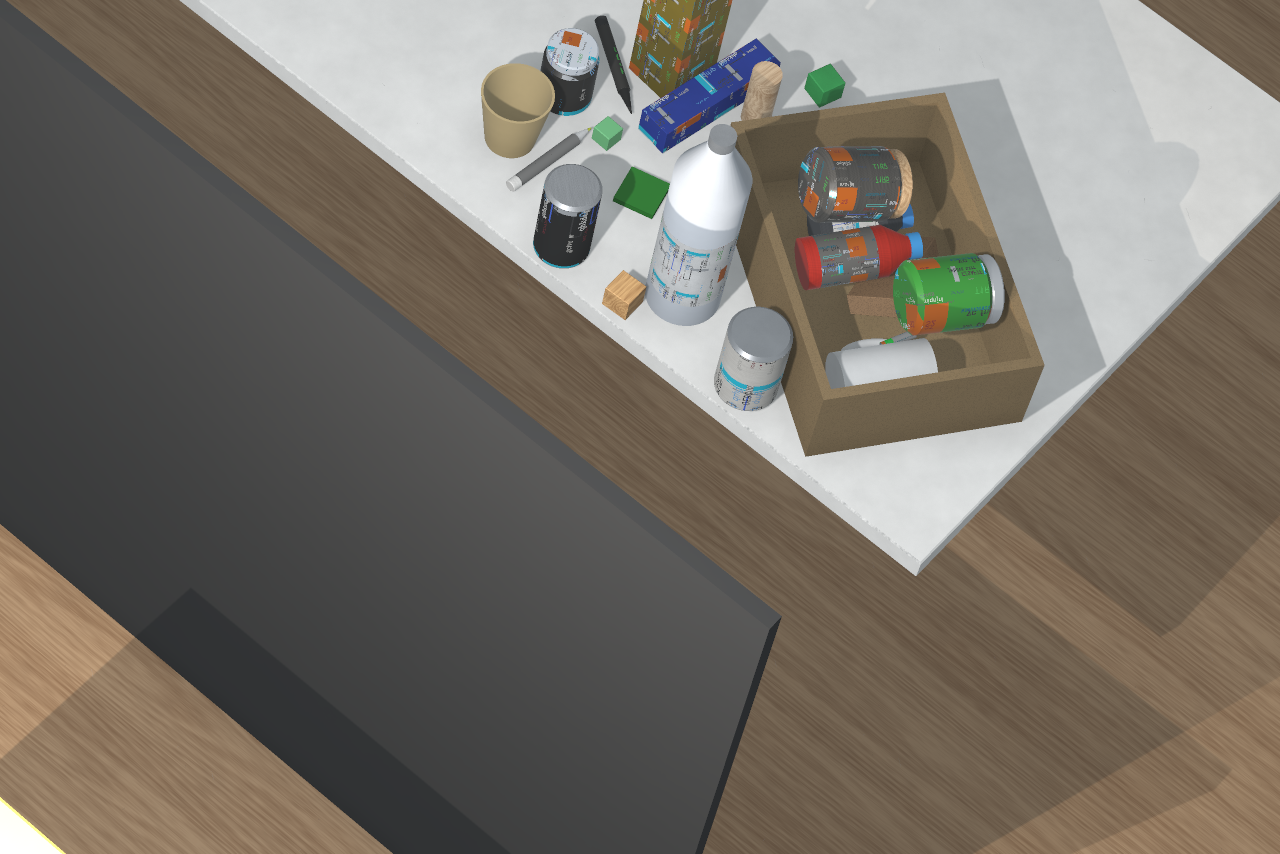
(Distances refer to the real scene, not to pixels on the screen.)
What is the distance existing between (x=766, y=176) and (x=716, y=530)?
2.407 feet

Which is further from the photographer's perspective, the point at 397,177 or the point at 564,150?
the point at 397,177

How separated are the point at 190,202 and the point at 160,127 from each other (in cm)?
8.6

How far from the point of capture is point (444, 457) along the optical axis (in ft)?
14.019

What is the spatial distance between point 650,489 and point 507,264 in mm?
392

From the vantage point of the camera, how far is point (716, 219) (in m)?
4.463

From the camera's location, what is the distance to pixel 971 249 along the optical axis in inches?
184.01

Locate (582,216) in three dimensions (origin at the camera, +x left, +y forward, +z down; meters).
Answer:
(0.065, 4.572, -0.236)

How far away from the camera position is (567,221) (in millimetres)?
4577

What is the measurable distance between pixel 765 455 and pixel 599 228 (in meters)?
0.339

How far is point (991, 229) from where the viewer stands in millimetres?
4623

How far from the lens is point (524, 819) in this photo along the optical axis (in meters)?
4.713

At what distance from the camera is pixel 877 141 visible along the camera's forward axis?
4.746 metres

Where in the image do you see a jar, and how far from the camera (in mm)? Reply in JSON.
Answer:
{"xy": [948, 293], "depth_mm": 4535}

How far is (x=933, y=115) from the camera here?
15.517 ft

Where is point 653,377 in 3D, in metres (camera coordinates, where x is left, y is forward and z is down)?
(-0.018, 5.455, -0.066)

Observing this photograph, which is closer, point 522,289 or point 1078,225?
point 1078,225
